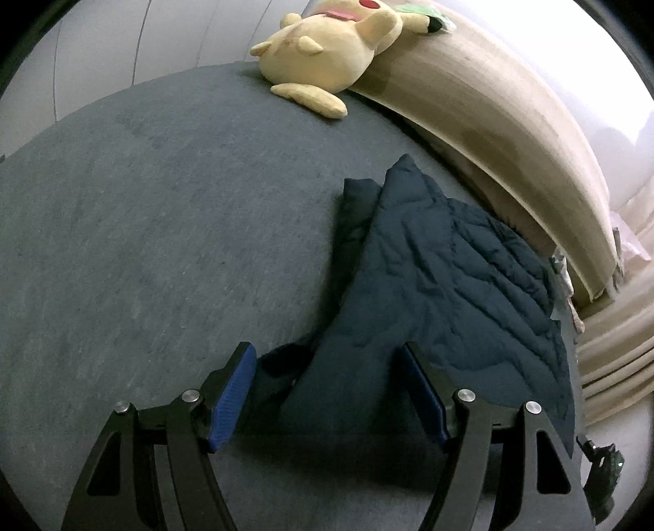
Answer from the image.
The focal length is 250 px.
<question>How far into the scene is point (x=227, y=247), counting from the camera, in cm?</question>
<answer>~15.3 centimetres.</answer>
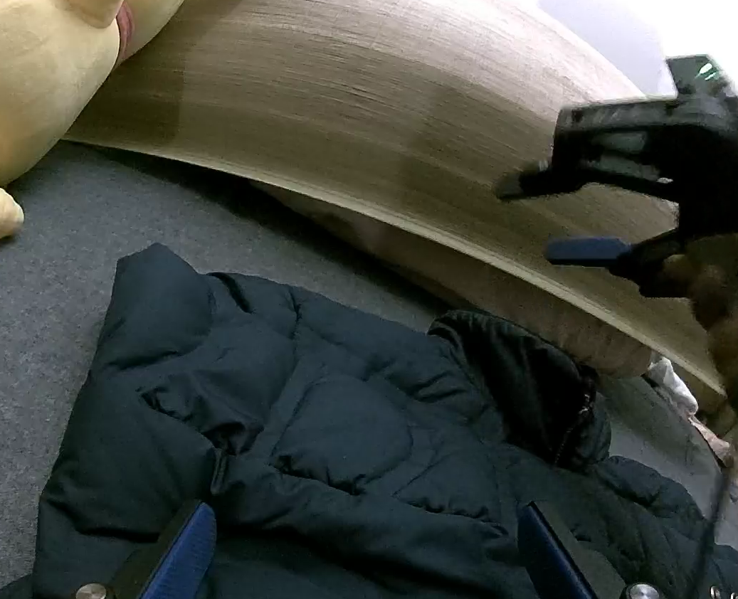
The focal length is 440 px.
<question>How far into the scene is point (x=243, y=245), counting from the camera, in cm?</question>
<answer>~33.2 centimetres.</answer>
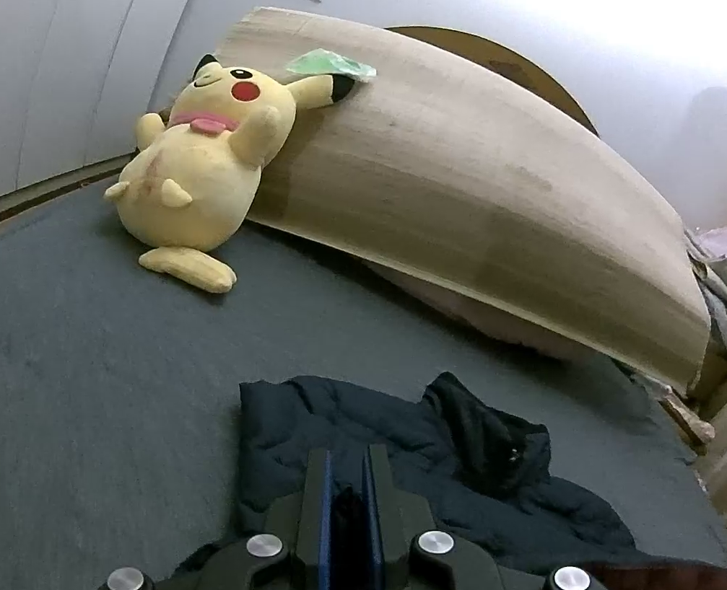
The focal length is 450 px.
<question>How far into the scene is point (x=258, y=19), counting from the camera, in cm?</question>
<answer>~70.9 centimetres.</answer>
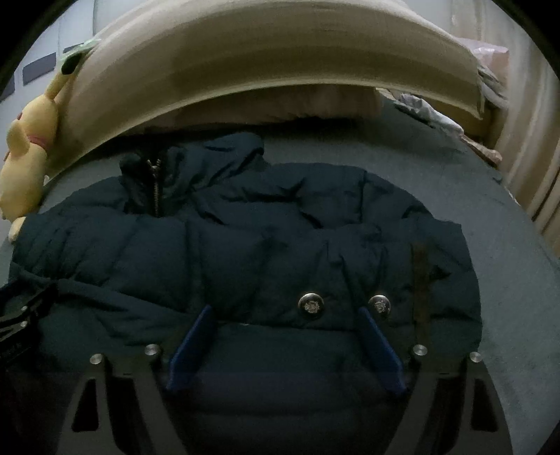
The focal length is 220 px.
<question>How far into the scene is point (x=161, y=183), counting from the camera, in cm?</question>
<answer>~17.4 centimetres.</answer>
